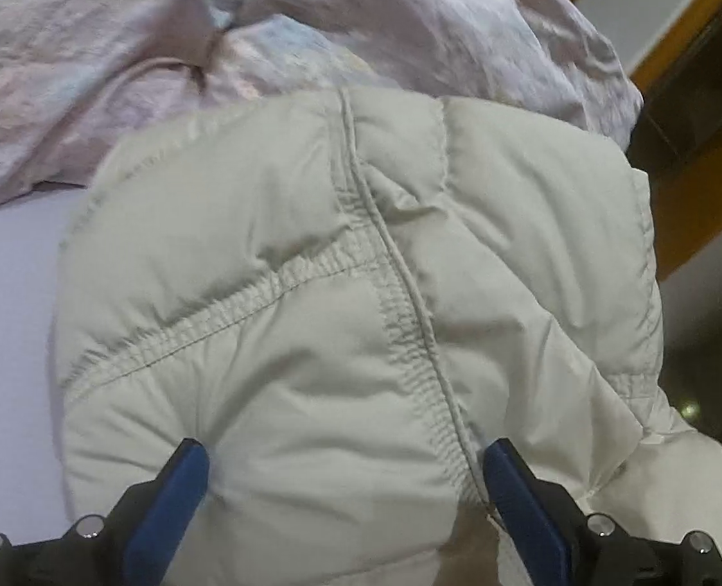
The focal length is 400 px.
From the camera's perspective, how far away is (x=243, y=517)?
0.310 ft

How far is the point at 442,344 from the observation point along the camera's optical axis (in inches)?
4.34

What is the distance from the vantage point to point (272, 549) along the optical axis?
9.1 cm

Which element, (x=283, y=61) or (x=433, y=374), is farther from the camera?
(x=283, y=61)

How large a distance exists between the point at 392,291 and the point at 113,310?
0.089 m

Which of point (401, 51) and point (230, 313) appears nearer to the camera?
point (230, 313)

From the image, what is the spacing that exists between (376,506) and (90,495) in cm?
9.2

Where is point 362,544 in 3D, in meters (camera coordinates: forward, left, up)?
(0.093, -0.001, -0.068)

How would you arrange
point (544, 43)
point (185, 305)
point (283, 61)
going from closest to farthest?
point (185, 305) → point (283, 61) → point (544, 43)

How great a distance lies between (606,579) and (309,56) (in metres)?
0.367

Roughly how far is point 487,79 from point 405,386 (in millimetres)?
338

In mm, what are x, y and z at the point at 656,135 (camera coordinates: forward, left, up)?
(1019, -1019, 594)

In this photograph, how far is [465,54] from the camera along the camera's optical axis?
30.9cm

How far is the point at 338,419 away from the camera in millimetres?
103

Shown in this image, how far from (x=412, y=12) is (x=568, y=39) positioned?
214 millimetres

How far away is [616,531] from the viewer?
0.197 feet

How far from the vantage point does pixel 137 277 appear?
11.3 cm

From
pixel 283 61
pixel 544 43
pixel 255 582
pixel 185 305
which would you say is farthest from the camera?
pixel 544 43

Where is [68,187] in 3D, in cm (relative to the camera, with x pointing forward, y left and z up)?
(27.3, 25.6, 10.5)

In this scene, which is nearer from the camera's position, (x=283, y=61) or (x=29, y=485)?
(x=29, y=485)

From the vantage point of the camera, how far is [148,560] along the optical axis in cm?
6.0

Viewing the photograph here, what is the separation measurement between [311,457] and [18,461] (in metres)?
0.173

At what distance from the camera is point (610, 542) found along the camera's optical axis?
0.187 feet
